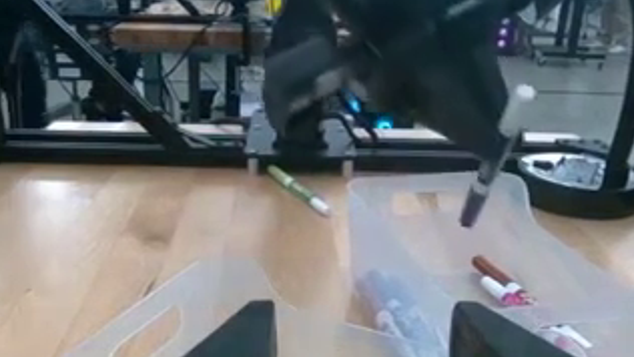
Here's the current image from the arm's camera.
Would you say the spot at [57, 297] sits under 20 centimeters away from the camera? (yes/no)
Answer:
no
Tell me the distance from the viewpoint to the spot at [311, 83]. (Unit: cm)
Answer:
I'd say 33.8 centimeters.
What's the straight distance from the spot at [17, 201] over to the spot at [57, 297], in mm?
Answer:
About 220 millimeters, straight-line.
